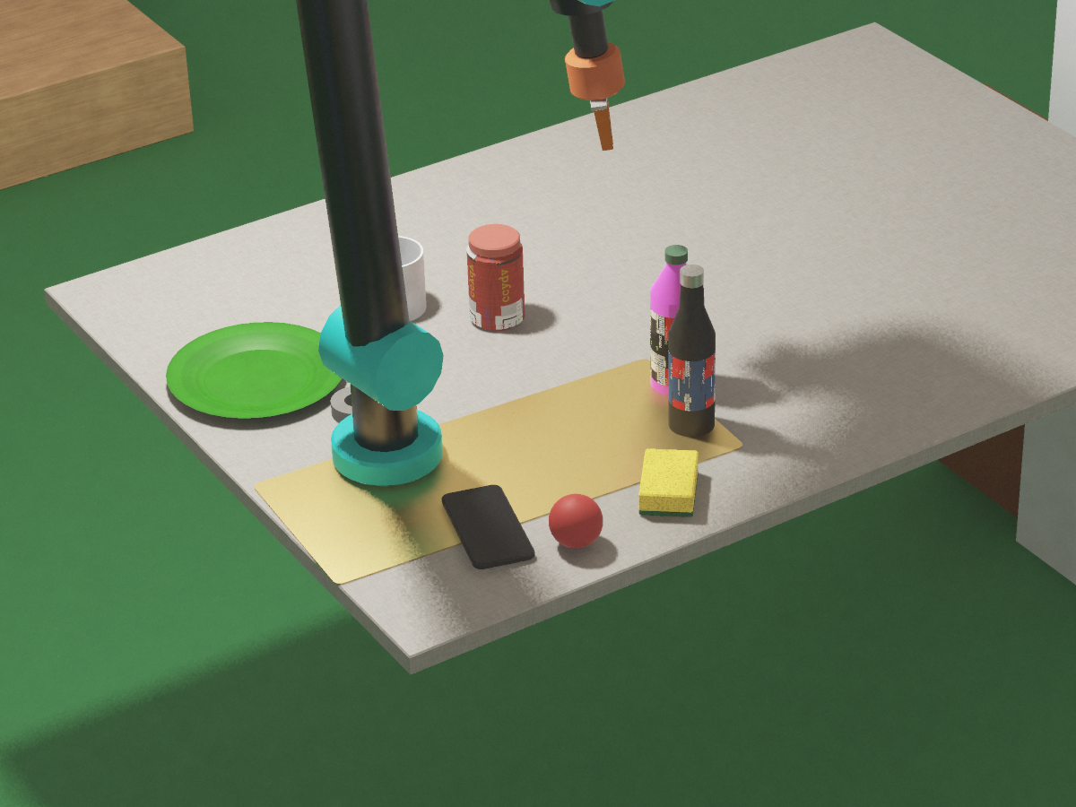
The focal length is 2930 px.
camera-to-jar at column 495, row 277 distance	3.95 m
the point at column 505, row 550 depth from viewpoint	3.56 m
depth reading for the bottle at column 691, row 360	3.70 m
